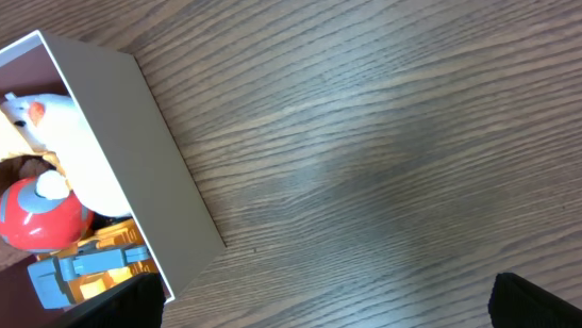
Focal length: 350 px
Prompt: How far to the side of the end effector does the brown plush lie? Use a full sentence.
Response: The TCP must translate sideways to align with the brown plush, by 24.4cm left.

